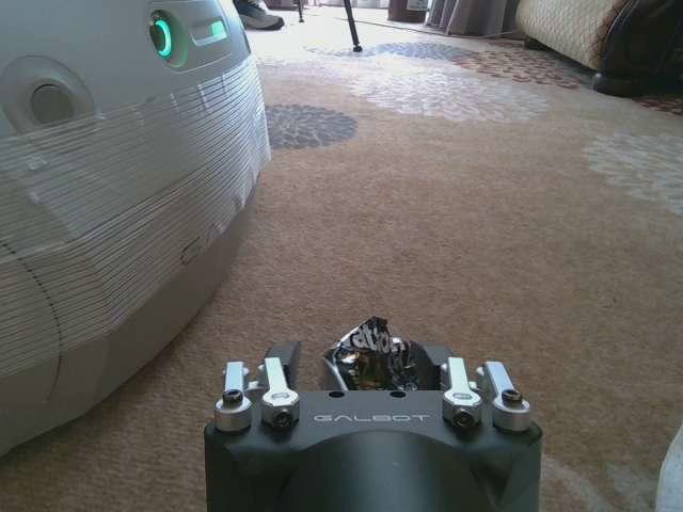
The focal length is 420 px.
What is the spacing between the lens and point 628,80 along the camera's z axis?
1.196 m

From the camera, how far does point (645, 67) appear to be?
46.03 inches
